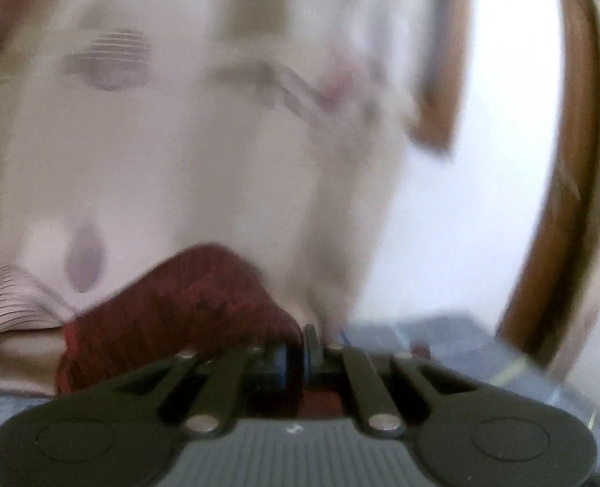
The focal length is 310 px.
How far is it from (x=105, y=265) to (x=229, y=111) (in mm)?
226

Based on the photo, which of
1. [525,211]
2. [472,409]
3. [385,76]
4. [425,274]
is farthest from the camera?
[525,211]

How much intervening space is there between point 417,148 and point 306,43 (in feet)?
0.94

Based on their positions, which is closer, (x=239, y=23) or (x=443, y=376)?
(x=443, y=376)

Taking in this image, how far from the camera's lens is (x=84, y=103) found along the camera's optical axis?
10.44 inches

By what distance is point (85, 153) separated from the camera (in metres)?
0.28

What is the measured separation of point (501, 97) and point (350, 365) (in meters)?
0.74

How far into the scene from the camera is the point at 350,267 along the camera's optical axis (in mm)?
425

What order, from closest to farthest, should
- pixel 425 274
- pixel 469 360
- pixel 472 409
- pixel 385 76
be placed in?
1. pixel 472 409
2. pixel 385 76
3. pixel 469 360
4. pixel 425 274

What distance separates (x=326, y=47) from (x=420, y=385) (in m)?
0.33

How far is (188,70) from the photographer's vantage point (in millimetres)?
300

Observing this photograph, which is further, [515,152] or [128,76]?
[515,152]

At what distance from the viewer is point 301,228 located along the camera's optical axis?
41.8cm

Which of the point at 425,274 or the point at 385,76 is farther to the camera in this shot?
the point at 425,274

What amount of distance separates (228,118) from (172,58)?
10.6cm

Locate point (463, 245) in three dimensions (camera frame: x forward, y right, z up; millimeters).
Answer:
(606, 351, -2)

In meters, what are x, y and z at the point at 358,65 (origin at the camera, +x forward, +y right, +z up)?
(0.373, 0.080, 0.245)

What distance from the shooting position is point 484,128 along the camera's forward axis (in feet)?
1.78

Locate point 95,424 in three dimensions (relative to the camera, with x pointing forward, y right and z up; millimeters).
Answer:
(49, -45, -39)

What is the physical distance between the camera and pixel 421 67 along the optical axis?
42.3 cm

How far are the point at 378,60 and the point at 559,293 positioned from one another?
1.22m

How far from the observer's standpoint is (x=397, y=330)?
52.4cm

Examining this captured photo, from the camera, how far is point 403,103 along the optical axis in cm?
40.8
